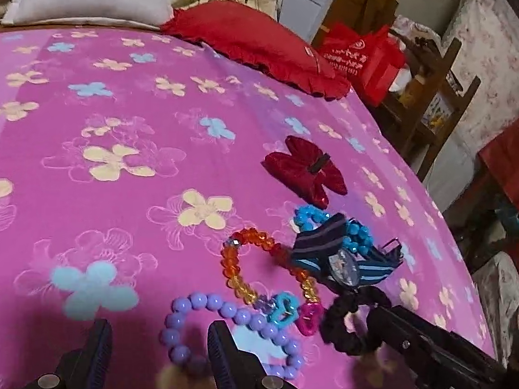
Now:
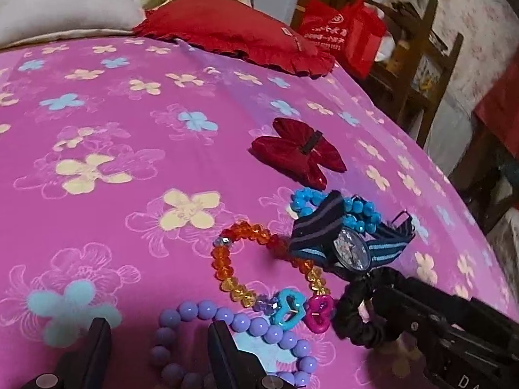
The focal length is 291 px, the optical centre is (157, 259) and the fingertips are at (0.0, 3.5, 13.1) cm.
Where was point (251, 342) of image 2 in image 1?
[249, 335]
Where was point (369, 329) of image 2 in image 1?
[351, 338]
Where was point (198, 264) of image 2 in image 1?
[209, 260]
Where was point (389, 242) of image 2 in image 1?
[377, 265]
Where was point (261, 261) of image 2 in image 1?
[263, 265]
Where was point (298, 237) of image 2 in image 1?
[299, 249]
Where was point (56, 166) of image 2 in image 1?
[84, 151]
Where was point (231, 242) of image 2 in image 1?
[240, 244]
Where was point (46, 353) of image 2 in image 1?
[66, 326]
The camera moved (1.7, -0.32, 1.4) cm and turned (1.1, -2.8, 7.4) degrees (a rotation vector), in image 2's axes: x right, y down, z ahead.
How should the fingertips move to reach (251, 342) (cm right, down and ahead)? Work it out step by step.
In image 1: (249, 335)
Lens distortion: small
Corrected for the turn = (249, 335) rotated by (-1.1, 2.8, -7.4) degrees = (275, 329)
Parallax in x = 275 - 251 = 24 px
Pixels from centre = 275 - 157 = 118 px
Depth = (focal length · move right - pixels from centre · move ahead) / parallax = (291 · 1.7 - 118 · 1.4) / 24 = (494.7 - 165.2) / 24 = 329.5 / 24 = 13.7 cm
Right of the camera ≈ 4.8 cm
Down from the camera ≈ 4.2 cm
From the fingertips = (right, down, depth) - fingertips = (4.8, 4.2, 13.7) - (0.0, 3.5, 13.1) = (4.8, 0.7, 0.6) cm
Is that point where the fingertips would close? maybe
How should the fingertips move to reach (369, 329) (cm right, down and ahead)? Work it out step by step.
In image 1: (351, 338)
Lens distortion: large, but it has little effect on this depth
Corrected for the turn = (351, 338) rotated by (-1.1, 2.8, -7.4) degrees = (383, 319)
Parallax in x = 383 - 369 = 14 px
Pixels from centre = 383 - 157 = 226 px
Depth = (focal length · move right - pixels from centre · move ahead) / parallax = (291 · 1.7 - 226 · 1.4) / 14 = (494.7 - 316.4) / 14 = 178.3 / 14 = 12.7 cm
Right of the camera ≈ 11.8 cm
Down from the camera ≈ 3.9 cm
From the fingertips = (right, down, depth) - fingertips = (11.8, 3.9, 12.7) - (0.0, 3.5, 13.1) = (11.8, 0.4, -0.4) cm
Is that point where the fingertips would close? no
